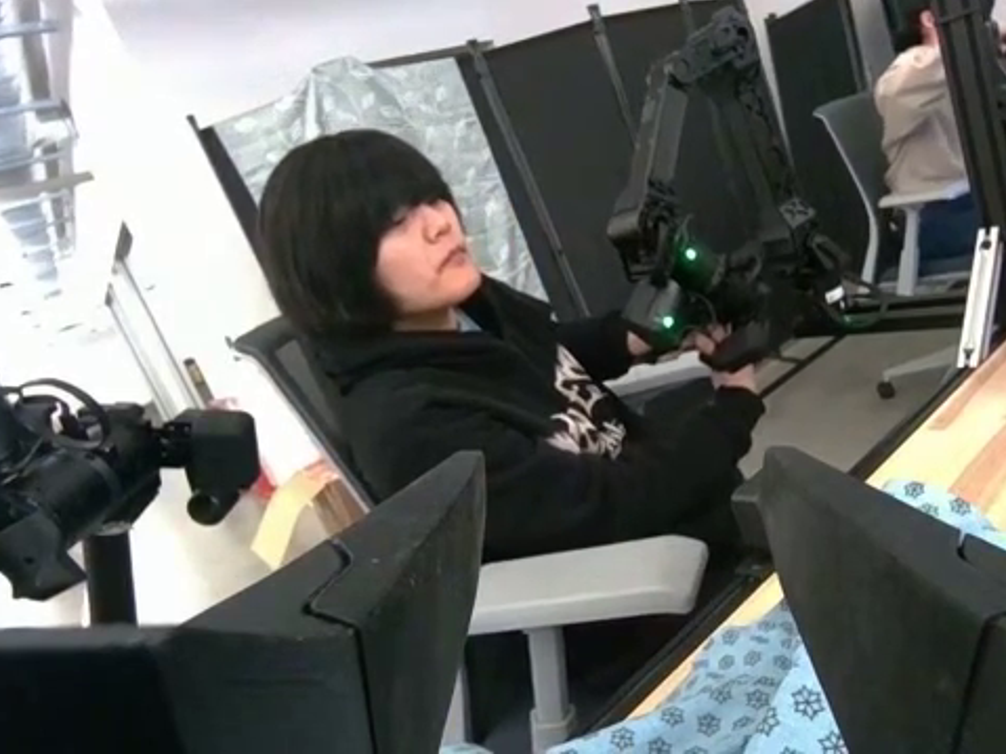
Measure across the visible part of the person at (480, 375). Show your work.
Actual span: about 49.4 cm
Edge pixels: (259, 229), (693, 516)
Apparent span = sqrt((693 - 259)^2 + (516 - 229)^2) = 520 px
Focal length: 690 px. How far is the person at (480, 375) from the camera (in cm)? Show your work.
Depth = focal length * actual span / apparent span = 690 * 49.4 / 520 = 65.5 cm
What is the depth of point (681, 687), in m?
0.379
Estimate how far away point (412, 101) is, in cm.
243.0
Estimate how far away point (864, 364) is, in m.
0.788
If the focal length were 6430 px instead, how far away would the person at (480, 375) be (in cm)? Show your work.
Depth = focal length * actual span / apparent span = 6430 * 49.4 / 520 = 610.9 cm
